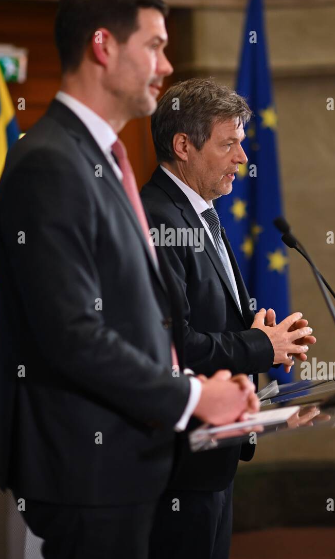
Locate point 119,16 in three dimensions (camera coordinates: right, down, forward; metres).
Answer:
(-0.08, -0.45, 2.64)

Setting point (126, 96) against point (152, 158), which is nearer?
point (126, 96)

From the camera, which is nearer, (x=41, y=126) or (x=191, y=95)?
(x=41, y=126)

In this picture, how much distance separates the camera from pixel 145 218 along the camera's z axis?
2.96 metres

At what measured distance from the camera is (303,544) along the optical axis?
334 inches

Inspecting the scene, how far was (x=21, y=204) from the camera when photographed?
2.48 meters

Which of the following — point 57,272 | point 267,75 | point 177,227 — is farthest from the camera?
point 267,75

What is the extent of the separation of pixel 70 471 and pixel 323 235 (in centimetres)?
672

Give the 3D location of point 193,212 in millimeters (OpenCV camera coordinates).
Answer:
(68, -177, 4107)

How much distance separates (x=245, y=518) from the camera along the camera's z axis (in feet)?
29.4

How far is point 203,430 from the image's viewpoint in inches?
99.8

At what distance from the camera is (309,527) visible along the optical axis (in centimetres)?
897

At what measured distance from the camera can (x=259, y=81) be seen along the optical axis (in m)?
8.20

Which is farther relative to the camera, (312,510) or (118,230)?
(312,510)

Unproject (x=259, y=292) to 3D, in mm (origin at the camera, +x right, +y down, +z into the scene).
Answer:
(489, 70, 8280)

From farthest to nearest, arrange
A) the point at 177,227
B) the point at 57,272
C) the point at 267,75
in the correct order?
the point at 267,75 > the point at 177,227 > the point at 57,272

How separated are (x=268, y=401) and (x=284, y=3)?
565cm

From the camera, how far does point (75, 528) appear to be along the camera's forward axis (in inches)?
101

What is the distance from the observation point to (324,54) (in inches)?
351

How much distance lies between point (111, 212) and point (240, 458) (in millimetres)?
1765

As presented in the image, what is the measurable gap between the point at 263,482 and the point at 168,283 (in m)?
6.32

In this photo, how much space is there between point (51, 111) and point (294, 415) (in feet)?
2.33

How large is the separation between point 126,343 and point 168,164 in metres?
1.81
